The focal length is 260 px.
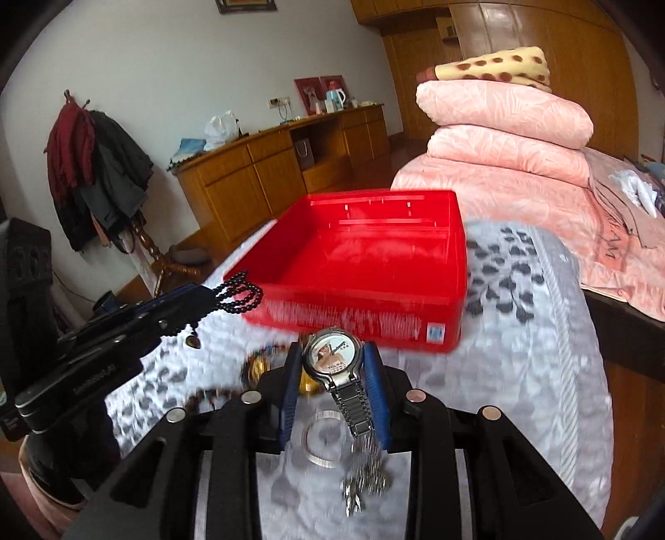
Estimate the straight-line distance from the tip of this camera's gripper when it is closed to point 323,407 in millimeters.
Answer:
101

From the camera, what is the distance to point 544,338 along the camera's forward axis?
0.183m

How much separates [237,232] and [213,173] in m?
0.445

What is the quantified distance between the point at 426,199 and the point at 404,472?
13.40 inches

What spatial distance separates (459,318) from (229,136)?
179.9cm

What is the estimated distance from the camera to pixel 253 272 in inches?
12.42

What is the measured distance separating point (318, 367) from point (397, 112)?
436.6 centimetres

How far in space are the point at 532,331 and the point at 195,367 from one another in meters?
0.374

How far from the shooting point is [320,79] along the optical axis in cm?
216.1

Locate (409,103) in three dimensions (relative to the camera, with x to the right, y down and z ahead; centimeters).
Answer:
(119.8, -280.0, 313.2)

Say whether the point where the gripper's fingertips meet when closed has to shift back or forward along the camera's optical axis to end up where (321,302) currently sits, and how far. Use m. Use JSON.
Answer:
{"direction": "forward", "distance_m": 0.091}

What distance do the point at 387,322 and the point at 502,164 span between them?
0.820 m

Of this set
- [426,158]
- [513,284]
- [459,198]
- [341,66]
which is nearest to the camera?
[513,284]

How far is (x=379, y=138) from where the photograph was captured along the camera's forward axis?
2460 millimetres

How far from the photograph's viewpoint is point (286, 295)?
23.2 centimetres

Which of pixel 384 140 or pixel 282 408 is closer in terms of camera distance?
pixel 282 408

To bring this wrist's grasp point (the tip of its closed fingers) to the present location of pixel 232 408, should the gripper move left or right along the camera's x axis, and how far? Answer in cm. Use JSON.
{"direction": "left", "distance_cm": 3.3}

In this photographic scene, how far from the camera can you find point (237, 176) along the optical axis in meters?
1.480

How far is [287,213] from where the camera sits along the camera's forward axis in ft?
1.239

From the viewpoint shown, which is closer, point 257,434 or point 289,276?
point 257,434

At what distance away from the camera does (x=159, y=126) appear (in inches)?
50.16

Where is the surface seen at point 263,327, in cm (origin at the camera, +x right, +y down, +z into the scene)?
(-8.1, 5.2, 29.3)

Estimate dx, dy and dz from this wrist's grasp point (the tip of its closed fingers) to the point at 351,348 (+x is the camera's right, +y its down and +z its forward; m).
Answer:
(0.008, -0.005, -0.008)

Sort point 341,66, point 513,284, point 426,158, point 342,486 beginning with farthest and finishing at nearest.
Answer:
1. point 341,66
2. point 426,158
3. point 513,284
4. point 342,486

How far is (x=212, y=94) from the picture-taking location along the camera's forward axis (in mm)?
1471

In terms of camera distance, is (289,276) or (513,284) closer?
(513,284)

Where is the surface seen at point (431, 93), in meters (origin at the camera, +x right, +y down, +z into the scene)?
(0.348, -0.669, 0.665)
